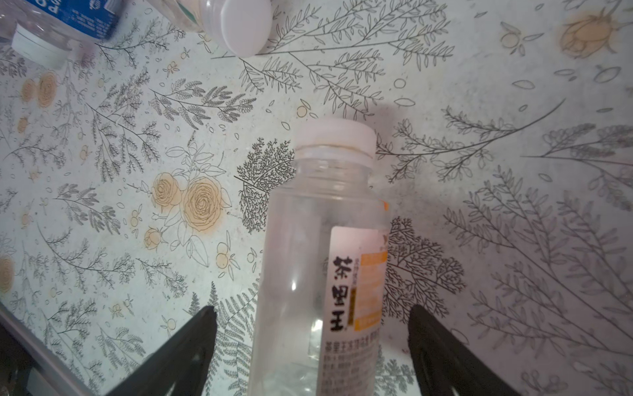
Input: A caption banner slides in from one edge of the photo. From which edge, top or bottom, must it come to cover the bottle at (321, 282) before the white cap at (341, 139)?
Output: Bottom
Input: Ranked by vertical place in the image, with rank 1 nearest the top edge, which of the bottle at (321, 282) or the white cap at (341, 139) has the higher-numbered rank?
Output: The bottle
